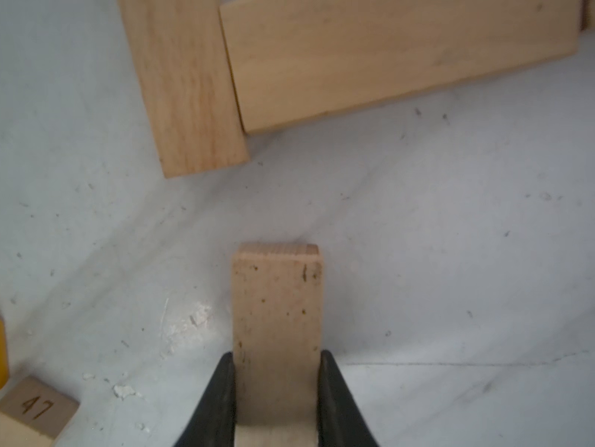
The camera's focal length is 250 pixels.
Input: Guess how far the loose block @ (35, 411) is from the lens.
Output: 8.7 cm
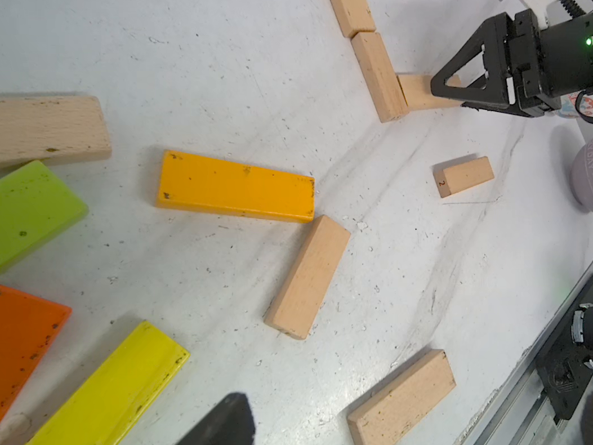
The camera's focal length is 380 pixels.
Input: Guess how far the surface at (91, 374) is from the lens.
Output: 22.3 cm
